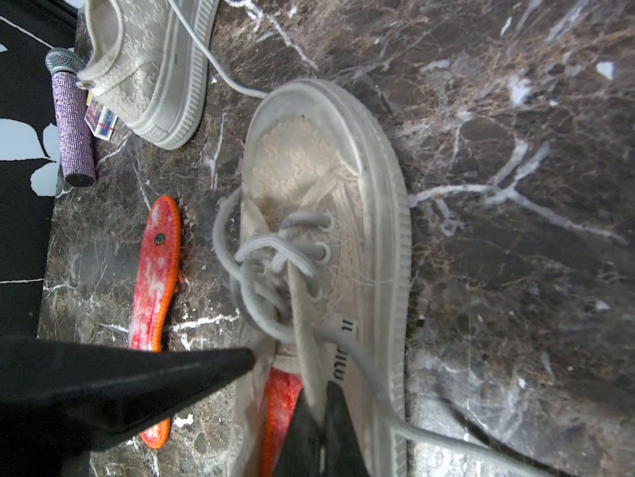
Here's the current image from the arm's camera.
i need the depth for the point at (43, 318) 483 mm
Work out how far the point at (67, 243) is from the camera's viewpoint. 453 mm
Judging from the image, how far is the point at (469, 138) from the point at (68, 394)? 195 mm
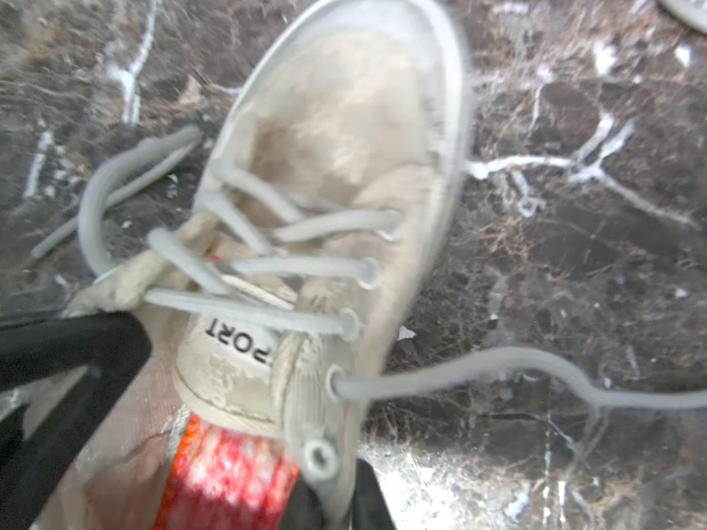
i need the depth for the point at (109, 357) 83 mm
Work out how far the point at (215, 394) is from the camera's viewpoint. 100 mm
Judging from the image, how far is the point at (442, 486) from the point at (110, 370)? 134 mm
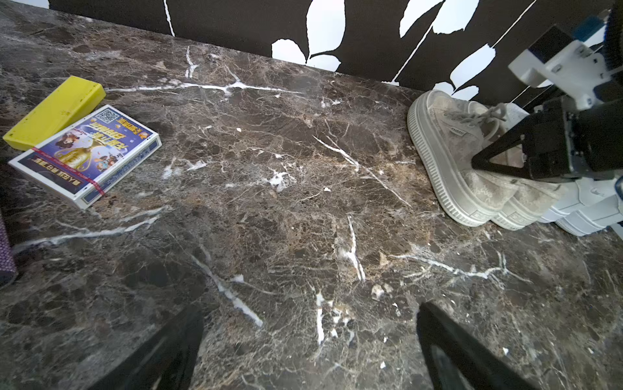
i need the depth for the point at (102, 372) 146 mm
Work out how far the point at (464, 230) is from the camera's viewpoint. 320 mm
Judging from the image, how far is the point at (49, 292) from the point at (339, 21)? 472 mm
